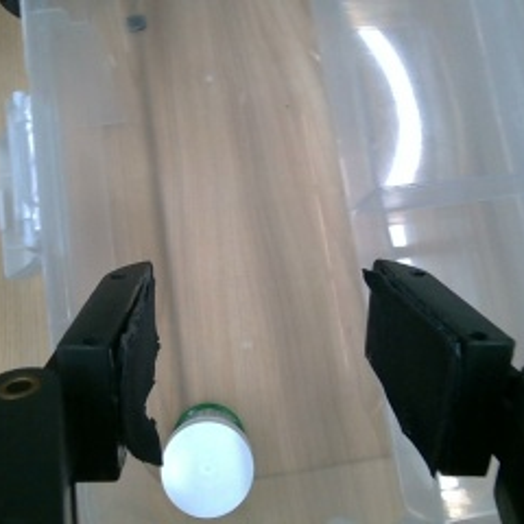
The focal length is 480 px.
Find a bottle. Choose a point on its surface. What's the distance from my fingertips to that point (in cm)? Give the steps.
Where the fingertips would meet: pixel (261, 289), depth ≈ 11.2 cm
Bottle: pixel (208, 463), depth ≈ 20.2 cm
Forward = object depth - fingertip depth = 20.2 - 11.2 = 9.0 cm
Right of the fingertips ≈ -1.5 cm
Down from the fingertips ≈ 7.9 cm
Distance = √(forward² + right² + down²) = √(9.0² + (-1.5)² + 7.9²) = 12.1 cm
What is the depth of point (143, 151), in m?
0.28
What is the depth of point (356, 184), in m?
0.28
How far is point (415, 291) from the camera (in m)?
0.09
